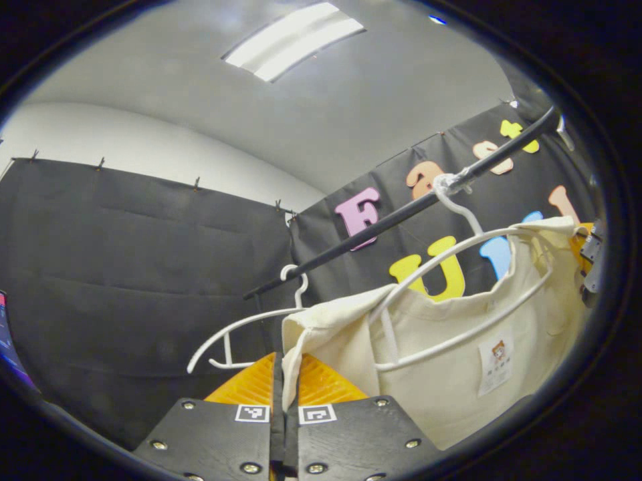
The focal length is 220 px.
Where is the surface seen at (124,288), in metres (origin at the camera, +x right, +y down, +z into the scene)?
(-0.704, 0.204, 0.513)

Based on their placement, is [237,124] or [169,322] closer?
[169,322]

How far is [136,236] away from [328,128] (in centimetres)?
210.9

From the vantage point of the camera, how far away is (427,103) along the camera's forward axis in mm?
1707

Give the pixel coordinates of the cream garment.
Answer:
(445, 335)

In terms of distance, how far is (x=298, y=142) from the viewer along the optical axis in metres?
2.130

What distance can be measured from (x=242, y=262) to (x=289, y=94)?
175.0 centimetres

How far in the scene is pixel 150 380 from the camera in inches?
15.85

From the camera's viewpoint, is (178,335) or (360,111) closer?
(178,335)

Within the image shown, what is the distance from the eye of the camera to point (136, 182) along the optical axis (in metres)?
0.780

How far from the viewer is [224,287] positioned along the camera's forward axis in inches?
34.07

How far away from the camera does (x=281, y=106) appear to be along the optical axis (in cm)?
164.8

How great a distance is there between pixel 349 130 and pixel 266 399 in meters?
2.513

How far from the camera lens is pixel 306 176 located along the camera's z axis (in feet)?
8.711

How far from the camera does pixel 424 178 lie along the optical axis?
978mm

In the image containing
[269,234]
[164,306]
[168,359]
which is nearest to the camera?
[168,359]

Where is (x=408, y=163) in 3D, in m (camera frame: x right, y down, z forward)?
(0.513, -0.484, 1.069)

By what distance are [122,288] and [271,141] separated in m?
2.100
